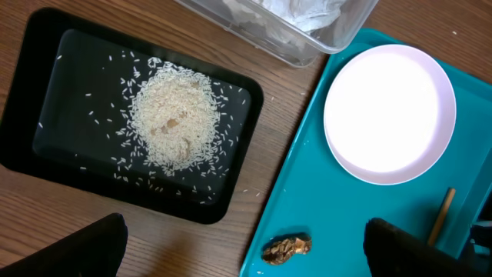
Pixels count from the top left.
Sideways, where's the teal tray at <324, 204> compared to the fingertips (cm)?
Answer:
right by 11.1 cm
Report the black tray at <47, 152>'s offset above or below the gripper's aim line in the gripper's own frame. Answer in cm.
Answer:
down by 8.2 cm
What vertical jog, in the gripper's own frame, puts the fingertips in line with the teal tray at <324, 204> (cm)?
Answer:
down by 16.8 cm
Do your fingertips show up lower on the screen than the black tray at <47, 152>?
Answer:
yes
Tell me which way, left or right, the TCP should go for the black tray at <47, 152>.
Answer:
left
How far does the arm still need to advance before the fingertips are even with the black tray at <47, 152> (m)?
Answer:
0.204 m
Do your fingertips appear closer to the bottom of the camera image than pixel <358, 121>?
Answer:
yes
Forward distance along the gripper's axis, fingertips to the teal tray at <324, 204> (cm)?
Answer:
20.9 cm
